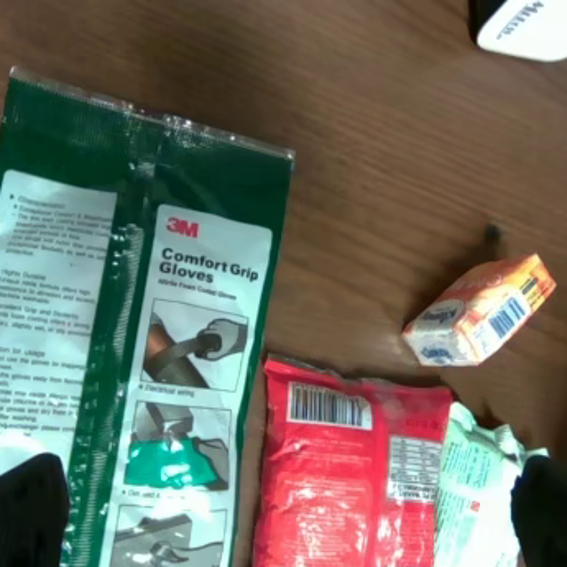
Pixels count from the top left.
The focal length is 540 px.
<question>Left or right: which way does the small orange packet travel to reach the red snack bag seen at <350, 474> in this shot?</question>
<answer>left</answer>
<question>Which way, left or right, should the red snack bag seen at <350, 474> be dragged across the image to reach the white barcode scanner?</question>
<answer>right</answer>
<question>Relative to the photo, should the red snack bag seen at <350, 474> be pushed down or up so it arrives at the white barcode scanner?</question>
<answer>up</answer>
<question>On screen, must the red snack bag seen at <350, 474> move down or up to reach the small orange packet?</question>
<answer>up</answer>
